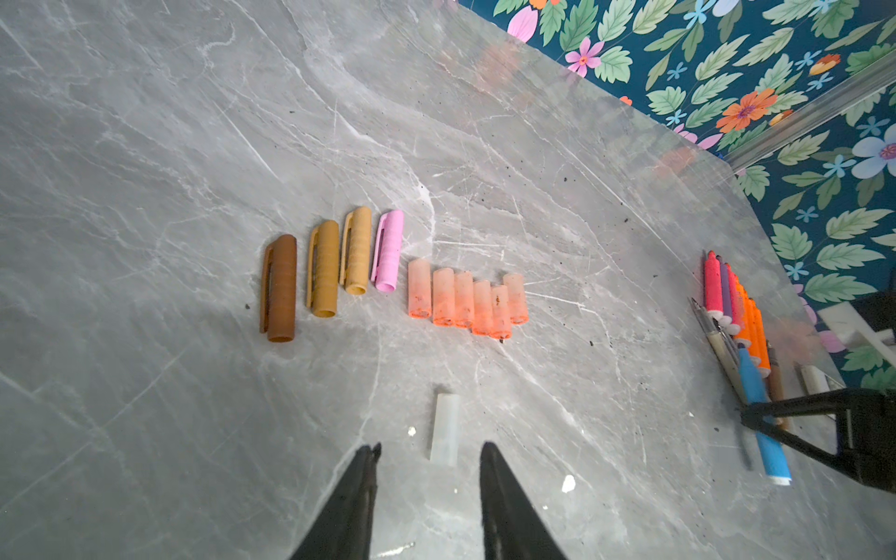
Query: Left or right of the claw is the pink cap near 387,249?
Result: left
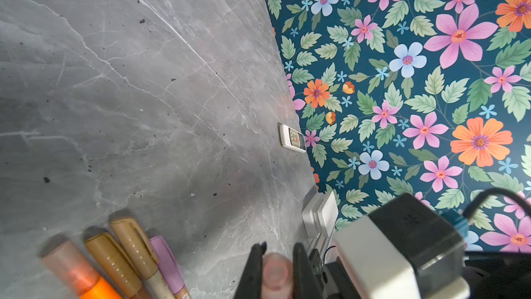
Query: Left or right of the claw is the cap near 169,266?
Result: left
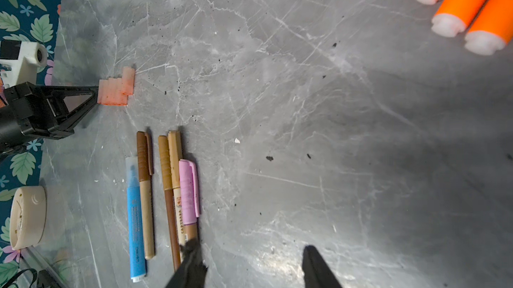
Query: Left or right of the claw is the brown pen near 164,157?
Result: left
